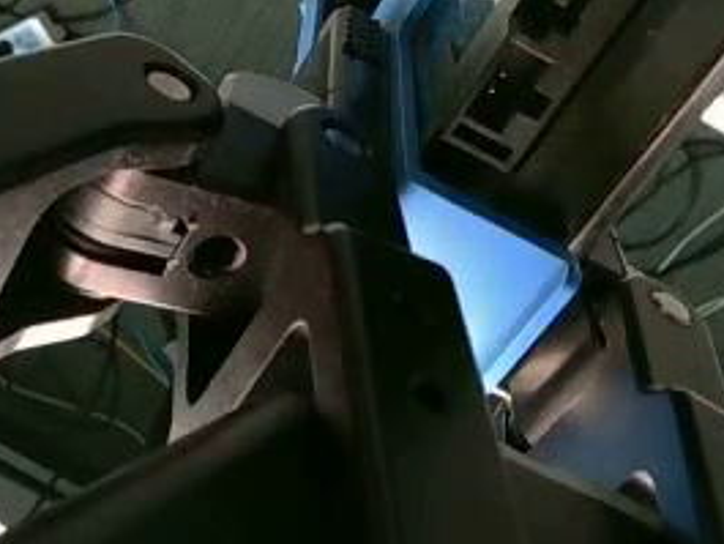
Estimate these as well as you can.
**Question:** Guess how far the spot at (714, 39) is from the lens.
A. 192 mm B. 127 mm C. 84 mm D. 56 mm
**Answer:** B

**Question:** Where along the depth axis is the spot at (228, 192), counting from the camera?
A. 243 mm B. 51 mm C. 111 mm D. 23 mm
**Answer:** C

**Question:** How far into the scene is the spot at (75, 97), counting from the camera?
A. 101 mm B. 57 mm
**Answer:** A

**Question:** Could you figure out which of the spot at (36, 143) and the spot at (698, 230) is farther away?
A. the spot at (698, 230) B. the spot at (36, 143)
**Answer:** A

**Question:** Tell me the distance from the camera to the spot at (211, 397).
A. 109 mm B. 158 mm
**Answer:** A

